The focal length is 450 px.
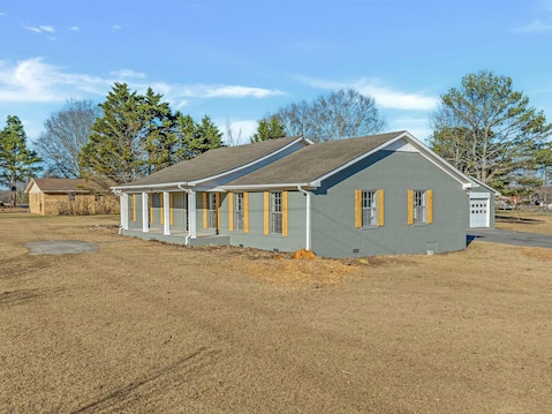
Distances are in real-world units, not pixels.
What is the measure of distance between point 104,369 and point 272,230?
451 inches

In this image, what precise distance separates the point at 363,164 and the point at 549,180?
143ft

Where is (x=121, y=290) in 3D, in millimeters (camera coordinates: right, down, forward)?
(-3395, 1826, 9988)

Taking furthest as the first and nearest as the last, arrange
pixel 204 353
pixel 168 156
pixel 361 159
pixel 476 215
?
pixel 168 156, pixel 476 215, pixel 361 159, pixel 204 353

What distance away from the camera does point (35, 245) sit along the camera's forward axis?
62.3ft

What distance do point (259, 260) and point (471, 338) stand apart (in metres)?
8.72

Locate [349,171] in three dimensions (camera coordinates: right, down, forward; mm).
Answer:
(2586, -1251, 15657)

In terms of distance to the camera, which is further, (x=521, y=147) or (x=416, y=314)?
(x=521, y=147)

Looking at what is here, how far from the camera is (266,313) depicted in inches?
318

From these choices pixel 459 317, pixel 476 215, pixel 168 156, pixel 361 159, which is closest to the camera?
pixel 459 317

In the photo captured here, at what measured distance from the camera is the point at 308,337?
21.8ft

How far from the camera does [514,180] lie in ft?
120

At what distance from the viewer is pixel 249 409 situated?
433cm

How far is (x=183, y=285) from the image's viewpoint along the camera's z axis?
10553 millimetres

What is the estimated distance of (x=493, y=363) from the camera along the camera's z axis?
18.1 feet

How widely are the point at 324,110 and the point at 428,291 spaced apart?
4268 cm

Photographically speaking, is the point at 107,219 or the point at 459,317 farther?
the point at 107,219

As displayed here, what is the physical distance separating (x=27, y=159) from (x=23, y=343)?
6763 cm

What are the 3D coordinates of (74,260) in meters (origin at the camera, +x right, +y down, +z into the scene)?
(-6.46, 1.70, 14.59)

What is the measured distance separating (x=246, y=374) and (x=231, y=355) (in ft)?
2.21

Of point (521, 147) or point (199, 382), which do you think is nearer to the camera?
point (199, 382)

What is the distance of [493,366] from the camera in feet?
17.9

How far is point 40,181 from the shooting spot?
4893 cm
